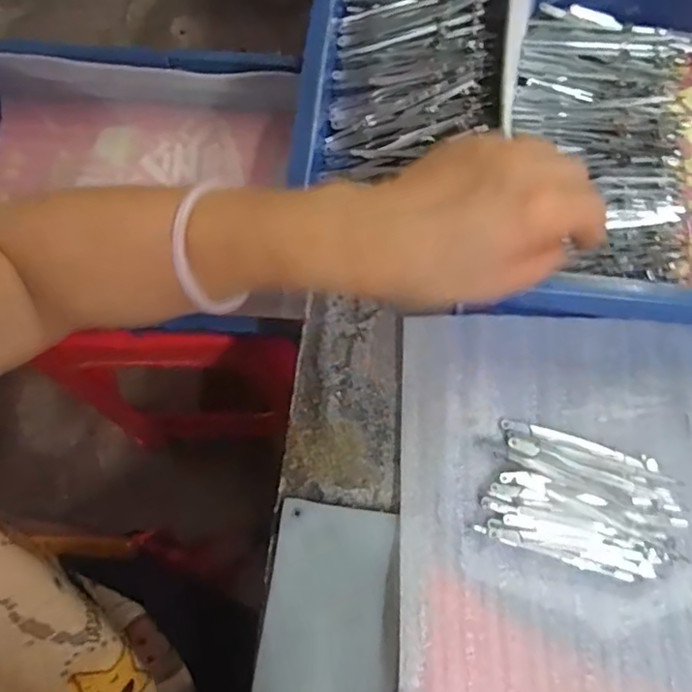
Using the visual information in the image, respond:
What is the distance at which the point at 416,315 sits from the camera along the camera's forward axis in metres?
0.402

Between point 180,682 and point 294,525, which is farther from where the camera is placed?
point 180,682

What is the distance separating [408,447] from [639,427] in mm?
157

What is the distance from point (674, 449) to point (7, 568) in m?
0.380

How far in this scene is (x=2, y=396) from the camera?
1.015 metres

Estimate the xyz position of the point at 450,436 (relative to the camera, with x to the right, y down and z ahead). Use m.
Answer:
(0.071, 0.059, 0.380)

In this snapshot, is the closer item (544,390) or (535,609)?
(535,609)

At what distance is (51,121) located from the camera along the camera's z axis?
0.677 meters

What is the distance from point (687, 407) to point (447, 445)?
0.166m

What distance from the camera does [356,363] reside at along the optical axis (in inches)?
15.90

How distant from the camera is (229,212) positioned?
27.9 centimetres

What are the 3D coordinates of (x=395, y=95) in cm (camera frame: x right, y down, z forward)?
(3.5, -16.3, 37.7)

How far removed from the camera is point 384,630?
351mm

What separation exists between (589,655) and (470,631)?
7.5cm

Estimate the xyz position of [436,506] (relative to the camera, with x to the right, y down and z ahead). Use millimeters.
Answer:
(60, 100, 367)

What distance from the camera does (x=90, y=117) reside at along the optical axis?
675mm

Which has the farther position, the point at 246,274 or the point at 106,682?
the point at 106,682

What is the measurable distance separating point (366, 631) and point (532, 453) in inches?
5.78

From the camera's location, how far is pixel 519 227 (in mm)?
241

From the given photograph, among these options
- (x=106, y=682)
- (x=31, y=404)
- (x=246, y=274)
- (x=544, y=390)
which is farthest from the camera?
(x=31, y=404)

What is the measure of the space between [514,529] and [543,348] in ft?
0.399

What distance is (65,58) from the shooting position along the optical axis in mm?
615

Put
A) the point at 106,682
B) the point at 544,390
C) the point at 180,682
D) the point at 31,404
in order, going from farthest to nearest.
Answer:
the point at 31,404 > the point at 180,682 > the point at 544,390 > the point at 106,682
